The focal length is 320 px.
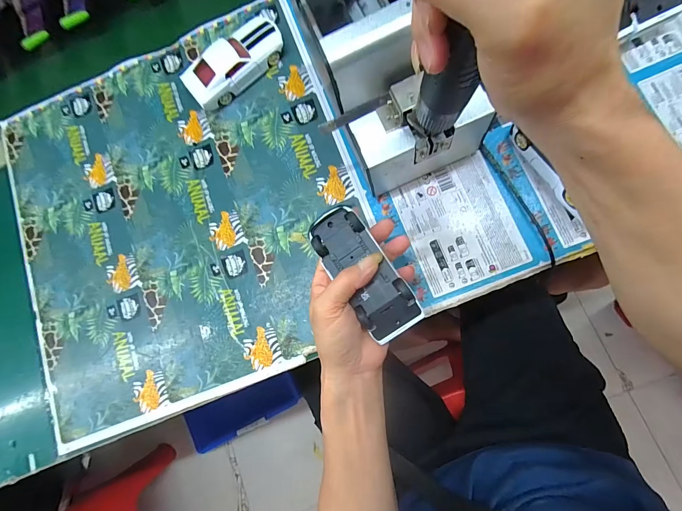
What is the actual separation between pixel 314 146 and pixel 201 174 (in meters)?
0.15

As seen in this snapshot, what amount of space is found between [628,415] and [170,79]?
141.0 cm

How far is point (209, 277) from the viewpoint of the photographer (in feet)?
1.27

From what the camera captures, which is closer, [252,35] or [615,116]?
[615,116]

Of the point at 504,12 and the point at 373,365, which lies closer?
the point at 504,12

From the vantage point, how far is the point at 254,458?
1.07 metres

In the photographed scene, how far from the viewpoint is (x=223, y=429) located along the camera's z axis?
1042mm

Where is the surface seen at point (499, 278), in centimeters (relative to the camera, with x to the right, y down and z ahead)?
(16.6, 2.4, 32.8)

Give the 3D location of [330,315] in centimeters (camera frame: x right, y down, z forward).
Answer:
(-0.8, 5.0, 26.6)

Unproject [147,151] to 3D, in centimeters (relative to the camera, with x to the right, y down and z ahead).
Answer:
(-24.8, -13.4, 42.8)

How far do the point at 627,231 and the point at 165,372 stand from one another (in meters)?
0.45

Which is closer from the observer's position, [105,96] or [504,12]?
[504,12]

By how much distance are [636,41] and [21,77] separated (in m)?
0.85

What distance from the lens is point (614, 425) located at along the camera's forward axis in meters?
0.41

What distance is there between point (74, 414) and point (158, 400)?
11.5cm

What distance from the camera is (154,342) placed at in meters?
0.39

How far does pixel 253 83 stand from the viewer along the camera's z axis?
41.7 cm

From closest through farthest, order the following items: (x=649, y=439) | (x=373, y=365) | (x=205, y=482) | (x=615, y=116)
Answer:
(x=615, y=116) < (x=373, y=365) < (x=649, y=439) < (x=205, y=482)

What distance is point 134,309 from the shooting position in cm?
39.9

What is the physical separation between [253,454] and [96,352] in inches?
33.98

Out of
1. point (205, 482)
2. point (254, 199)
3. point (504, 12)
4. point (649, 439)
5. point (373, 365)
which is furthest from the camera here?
point (205, 482)

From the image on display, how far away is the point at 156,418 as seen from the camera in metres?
0.38

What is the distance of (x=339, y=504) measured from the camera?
297 mm
